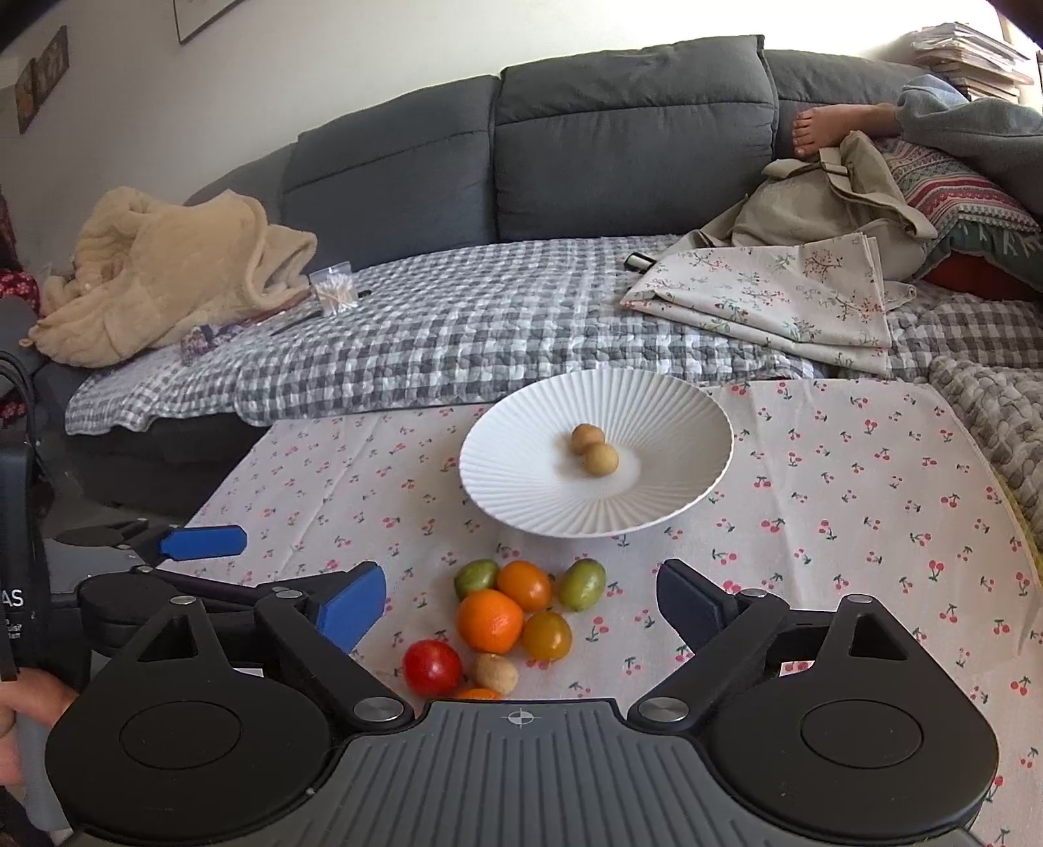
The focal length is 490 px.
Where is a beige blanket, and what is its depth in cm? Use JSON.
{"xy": [161, 269], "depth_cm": 92.0}
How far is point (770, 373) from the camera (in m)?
0.416
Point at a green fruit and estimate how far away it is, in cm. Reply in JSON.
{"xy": [581, 586], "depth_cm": 29.1}
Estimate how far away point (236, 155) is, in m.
1.167
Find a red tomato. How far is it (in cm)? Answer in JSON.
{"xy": [432, 668], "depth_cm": 25.3}
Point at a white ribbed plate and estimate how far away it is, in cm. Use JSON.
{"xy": [668, 433], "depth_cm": 39.5}
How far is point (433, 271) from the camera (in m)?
0.848
